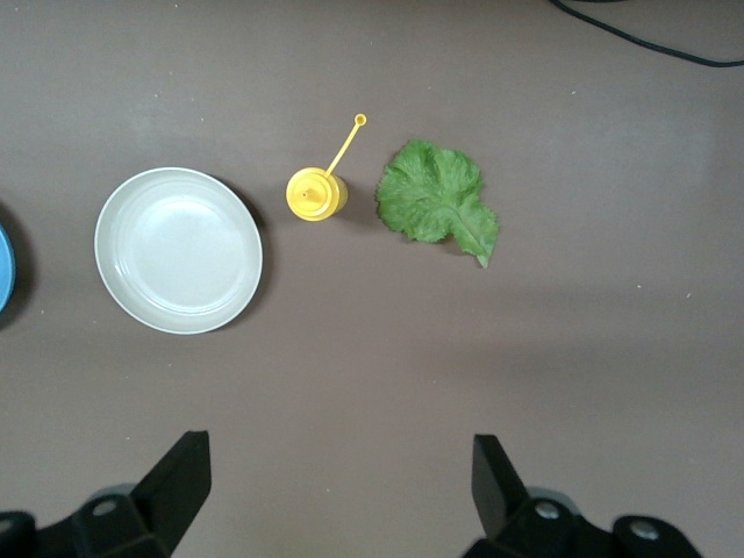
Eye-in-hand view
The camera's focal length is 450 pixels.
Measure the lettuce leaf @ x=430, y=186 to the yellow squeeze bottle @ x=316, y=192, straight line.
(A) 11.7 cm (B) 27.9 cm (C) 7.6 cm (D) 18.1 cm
D
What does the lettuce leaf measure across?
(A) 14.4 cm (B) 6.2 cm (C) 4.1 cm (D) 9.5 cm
A
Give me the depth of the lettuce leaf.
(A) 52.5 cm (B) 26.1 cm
A
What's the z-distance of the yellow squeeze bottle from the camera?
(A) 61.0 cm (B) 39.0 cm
B
